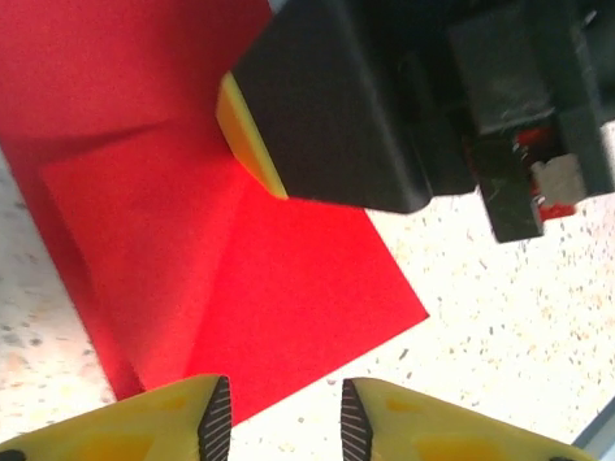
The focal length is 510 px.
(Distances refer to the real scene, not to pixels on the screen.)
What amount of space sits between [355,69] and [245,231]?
0.08 meters

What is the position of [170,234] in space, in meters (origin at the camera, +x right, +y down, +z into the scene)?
(-0.042, 0.001, 0.154)

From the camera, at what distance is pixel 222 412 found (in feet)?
0.28

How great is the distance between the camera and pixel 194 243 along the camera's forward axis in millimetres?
158

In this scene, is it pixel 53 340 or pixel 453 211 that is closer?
pixel 53 340

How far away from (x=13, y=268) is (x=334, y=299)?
105 mm

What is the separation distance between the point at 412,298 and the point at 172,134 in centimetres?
11.2

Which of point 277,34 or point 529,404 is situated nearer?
point 277,34

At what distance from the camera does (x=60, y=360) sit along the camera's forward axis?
0.14 meters

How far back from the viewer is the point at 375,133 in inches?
4.45

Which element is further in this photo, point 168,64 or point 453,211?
point 453,211

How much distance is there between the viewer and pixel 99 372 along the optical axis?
0.15 m

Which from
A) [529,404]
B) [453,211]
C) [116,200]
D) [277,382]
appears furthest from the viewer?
[529,404]

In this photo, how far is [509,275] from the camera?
0.758 ft

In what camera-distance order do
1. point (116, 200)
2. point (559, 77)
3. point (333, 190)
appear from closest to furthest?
point (559, 77), point (333, 190), point (116, 200)

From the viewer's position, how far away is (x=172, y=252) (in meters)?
0.15

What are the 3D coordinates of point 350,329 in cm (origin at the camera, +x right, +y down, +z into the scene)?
(1.6, 3.6, 19.0)

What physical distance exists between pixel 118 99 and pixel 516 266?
0.597 feet

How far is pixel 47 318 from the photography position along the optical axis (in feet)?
0.46

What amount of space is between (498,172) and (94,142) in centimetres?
11.0

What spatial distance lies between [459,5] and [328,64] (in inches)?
1.12

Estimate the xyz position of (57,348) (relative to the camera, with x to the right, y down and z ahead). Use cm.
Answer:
(-7.1, 3.4, 14.1)

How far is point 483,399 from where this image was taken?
0.738ft
